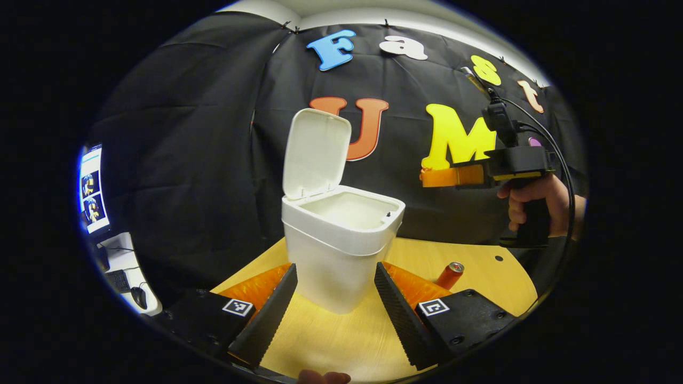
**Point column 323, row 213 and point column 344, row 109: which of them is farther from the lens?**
point column 344, row 109

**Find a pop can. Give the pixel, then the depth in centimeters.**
column 449, row 274, 34.0 cm

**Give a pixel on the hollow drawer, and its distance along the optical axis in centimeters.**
can't see any hollow drawer

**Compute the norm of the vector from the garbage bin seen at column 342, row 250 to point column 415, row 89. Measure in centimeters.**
68.3 cm

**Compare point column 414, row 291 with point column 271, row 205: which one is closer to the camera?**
point column 414, row 291

